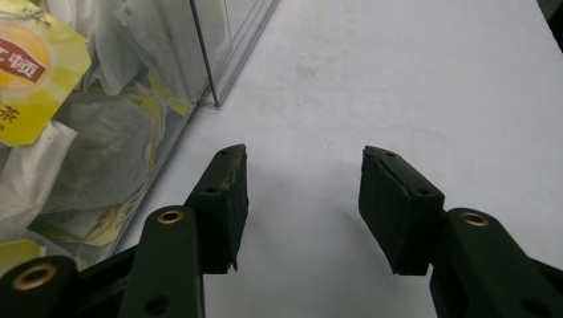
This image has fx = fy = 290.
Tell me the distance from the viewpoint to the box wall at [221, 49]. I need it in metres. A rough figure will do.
approximately 0.15 metres
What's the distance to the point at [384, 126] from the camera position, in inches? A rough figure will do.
approximately 6 inches
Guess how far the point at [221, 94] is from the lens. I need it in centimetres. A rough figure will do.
approximately 15 centimetres
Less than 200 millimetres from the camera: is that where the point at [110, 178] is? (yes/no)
yes
